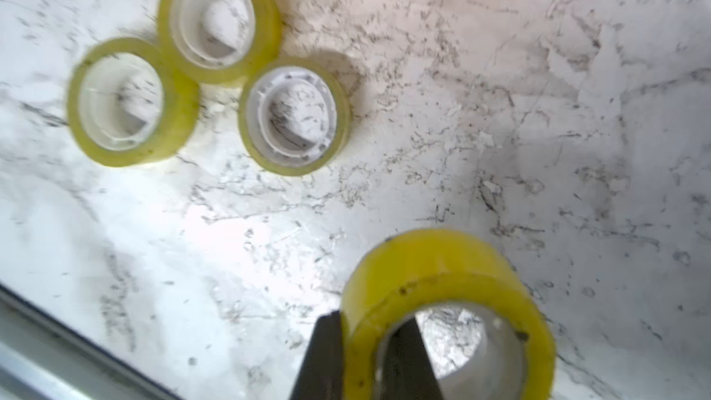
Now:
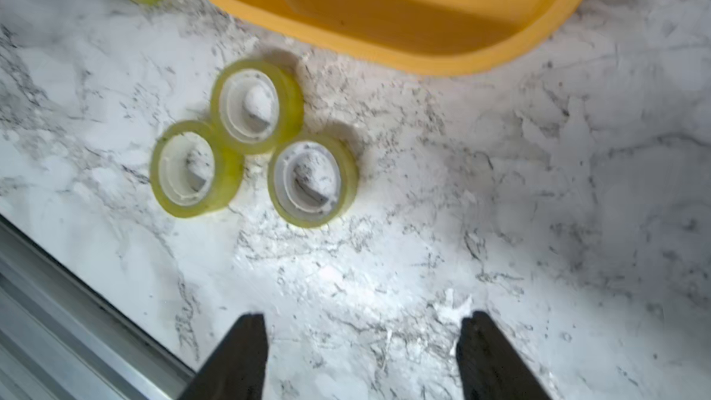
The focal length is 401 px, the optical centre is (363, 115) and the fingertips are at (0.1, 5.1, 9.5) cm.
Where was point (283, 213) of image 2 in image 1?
[259, 158]
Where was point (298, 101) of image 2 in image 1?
[276, 21]
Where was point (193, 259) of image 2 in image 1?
[128, 222]
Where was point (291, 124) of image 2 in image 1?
[267, 49]
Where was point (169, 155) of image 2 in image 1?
[95, 86]
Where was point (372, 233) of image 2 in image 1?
[368, 184]
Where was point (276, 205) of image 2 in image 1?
[248, 147]
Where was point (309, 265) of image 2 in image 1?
[286, 225]
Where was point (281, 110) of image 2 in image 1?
[257, 28]
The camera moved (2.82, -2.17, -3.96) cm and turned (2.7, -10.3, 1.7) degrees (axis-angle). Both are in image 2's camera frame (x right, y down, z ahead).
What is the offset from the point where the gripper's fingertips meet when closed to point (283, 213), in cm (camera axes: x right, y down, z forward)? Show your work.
Match in image 1: (259, 158)
Lens distortion: small
Without the rotation = (259, 158) rotated by (-2.7, 10.3, -1.7) degrees = (334, 178)
Shift in x = 334 - 283 = 51 px
Pixels from centre = 334 - 363 = -29 px
Depth = (focal length * move right - pixels from centre * move ahead) / shift = (401 * 2.82 - (-29) * (-3.96)) / 51 = (1130.82 - 114.84) / 51 = 1015.98 / 51 = 19.9 cm
Right of the camera: about -4.0 cm
Down from the camera: about 4.6 cm
From the fingertips = (right, down, depth) - fingertips = (-4.0, 4.6, 19.9) - (0.1, 5.1, 9.5) = (-4.1, -0.5, 10.4) cm
Is that point where the fingertips would close? no
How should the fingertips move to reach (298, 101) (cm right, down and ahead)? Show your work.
Match in image 1: (276, 21)
Lens distortion: small
Without the rotation = (276, 21) rotated by (-2.7, 10.3, -1.7) degrees = (348, 44)
Shift in y = 44 - 101 = -57 px
Pixels from centre = 44 - 115 = -71 px
Depth = (focal length * move down - pixels from centre * move ahead) / shift = (401 * (-2.17) - (-71) * (-3.96)) / (-57) = (-870.17 - 281.16) / (-57) = -1151.33 / (-57) = 20.2 cm
Right of the camera = (x - centre x) * depth / focal length = (298 - 363) * 20.2 / 401 = -3.3 cm
Down from the camera = (y - centre y) * depth / focal length = (101 - 115) * 20.2 / 401 = -0.7 cm
From the fingertips = (right, down, depth) - fingertips = (-3.3, -0.7, 20.2) - (0.1, 5.1, 9.5) = (-3.4, -5.8, 10.7) cm
Is that point where the fingertips would close? no
